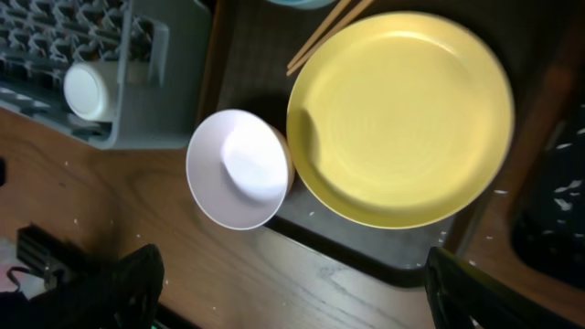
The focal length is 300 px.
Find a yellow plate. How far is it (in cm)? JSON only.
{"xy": [400, 120], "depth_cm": 26.9}
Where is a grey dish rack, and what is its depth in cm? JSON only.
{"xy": [58, 33], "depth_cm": 42.3}
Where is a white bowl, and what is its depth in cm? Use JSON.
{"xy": [240, 170], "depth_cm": 34.2}
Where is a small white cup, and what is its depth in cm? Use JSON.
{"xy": [90, 83], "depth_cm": 28.1}
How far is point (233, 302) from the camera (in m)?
0.38
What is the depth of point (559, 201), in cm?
23.0
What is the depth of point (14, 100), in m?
0.36
